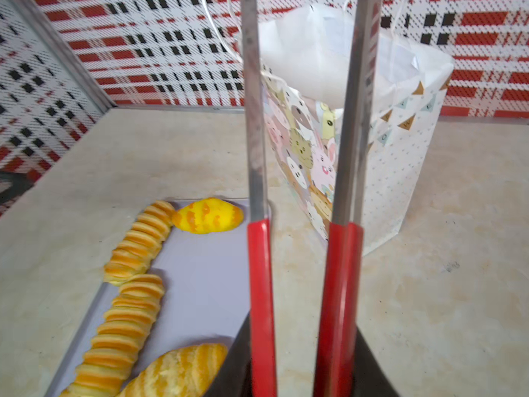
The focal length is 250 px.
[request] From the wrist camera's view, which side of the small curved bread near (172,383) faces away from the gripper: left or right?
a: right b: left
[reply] b: left
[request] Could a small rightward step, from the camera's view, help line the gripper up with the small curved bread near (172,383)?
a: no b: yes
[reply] a: no
